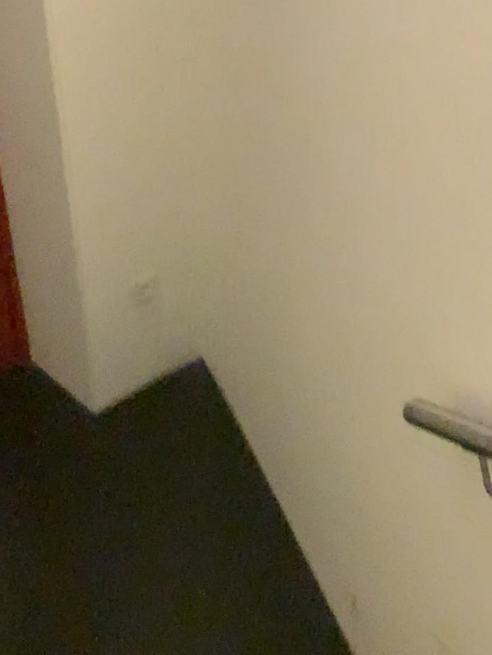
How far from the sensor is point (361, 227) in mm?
1961

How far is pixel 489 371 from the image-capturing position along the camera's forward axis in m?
1.63

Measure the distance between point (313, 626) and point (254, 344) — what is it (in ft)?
2.25

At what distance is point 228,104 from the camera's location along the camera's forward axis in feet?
8.50

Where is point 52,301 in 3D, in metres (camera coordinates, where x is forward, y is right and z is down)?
(3.06, -0.52, -0.07)

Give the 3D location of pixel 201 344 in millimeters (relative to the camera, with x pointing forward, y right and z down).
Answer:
(3321, -130, 50)

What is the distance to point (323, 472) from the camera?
2.49m

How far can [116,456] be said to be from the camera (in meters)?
3.03

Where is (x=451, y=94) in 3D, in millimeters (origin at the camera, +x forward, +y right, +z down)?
(1550, 279, -316)

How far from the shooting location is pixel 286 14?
2.10 metres

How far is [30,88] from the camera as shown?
2.63m

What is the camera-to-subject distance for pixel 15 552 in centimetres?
278

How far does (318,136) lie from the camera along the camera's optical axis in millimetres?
2067
